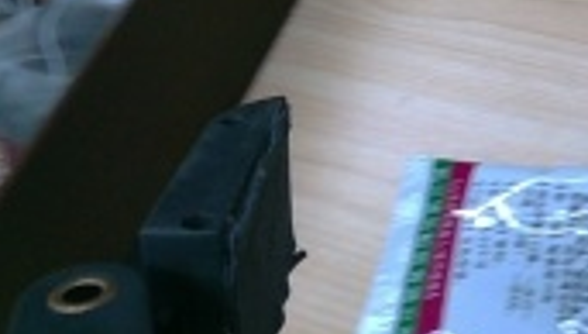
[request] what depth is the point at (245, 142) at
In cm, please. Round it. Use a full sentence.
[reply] The z-distance from the camera to the point at (245, 142) is 9 centimeters.
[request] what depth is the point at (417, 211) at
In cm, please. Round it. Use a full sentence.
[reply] The z-distance from the camera to the point at (417, 211) is 21 centimeters.
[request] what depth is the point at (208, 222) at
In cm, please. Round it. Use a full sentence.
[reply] The z-distance from the camera to the point at (208, 222) is 7 centimeters.
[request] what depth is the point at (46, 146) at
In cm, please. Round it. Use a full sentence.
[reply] The z-distance from the camera to the point at (46, 146) is 20 centimeters.
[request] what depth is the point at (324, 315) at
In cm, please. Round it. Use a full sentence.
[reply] The z-distance from the camera to the point at (324, 315) is 21 centimeters.
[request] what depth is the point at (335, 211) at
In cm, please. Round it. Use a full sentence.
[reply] The z-distance from the camera to the point at (335, 211) is 23 centimeters.
